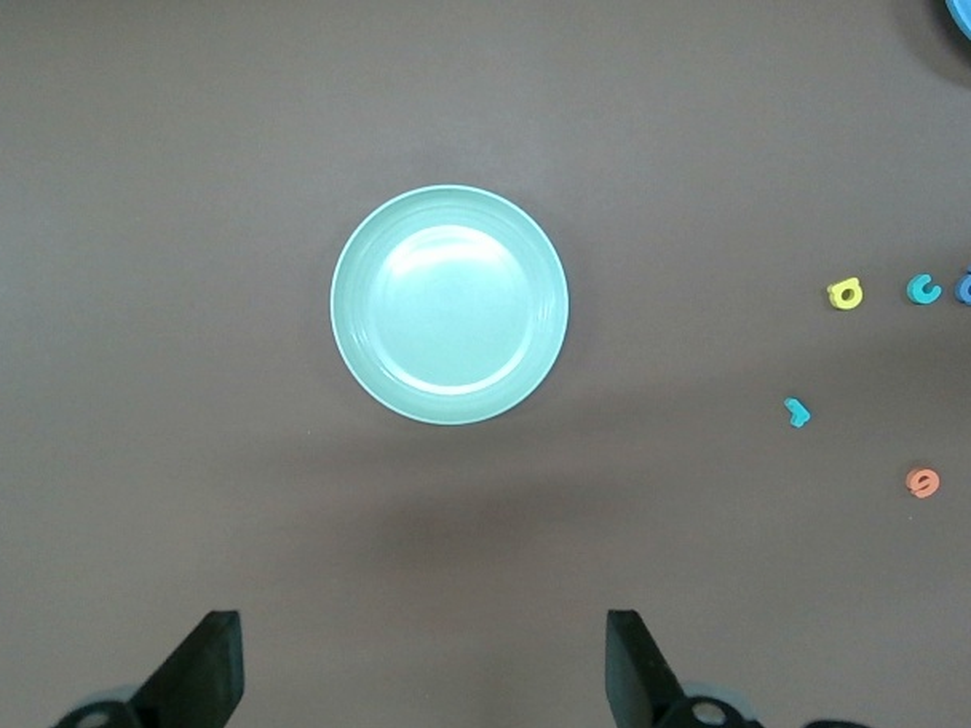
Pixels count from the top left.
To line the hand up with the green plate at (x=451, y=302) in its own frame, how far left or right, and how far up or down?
left by 0.2 centimetres; up by 10.5 centimetres

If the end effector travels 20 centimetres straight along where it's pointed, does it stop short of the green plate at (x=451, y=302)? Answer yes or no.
yes

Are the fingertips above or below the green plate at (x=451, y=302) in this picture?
below

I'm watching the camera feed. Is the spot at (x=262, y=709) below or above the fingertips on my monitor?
below

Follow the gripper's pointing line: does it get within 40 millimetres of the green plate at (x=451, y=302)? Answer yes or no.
no

